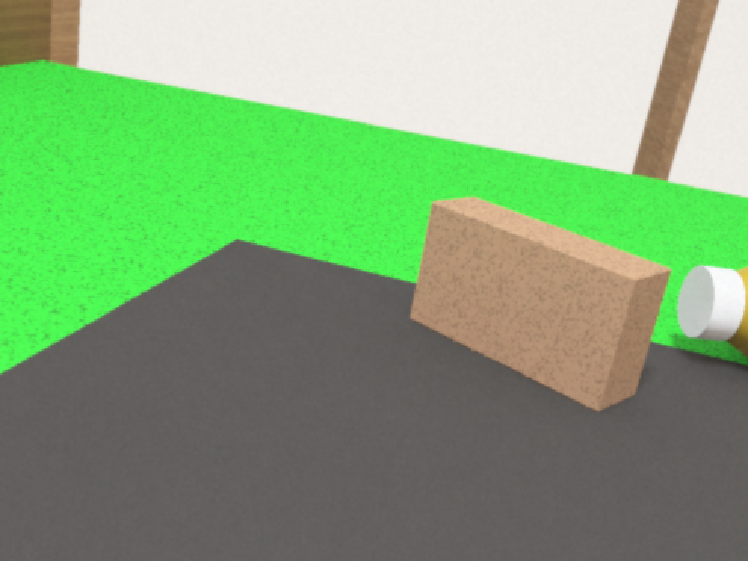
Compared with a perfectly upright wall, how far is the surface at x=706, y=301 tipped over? 0 deg.
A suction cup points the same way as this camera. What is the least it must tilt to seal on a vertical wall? 19 deg.
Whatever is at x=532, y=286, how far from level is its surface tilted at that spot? 90 deg.
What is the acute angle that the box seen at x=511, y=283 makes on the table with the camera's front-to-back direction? 49 deg.
